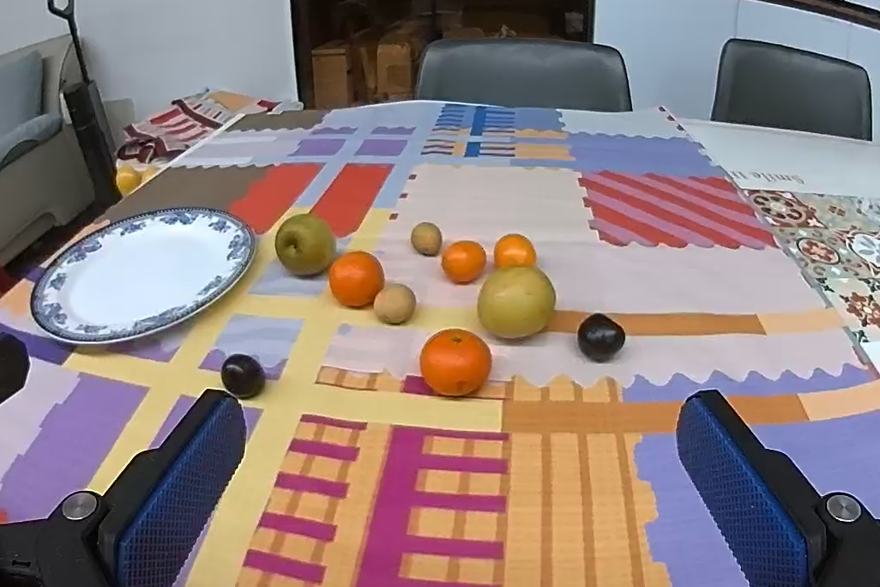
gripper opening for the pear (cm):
5.0
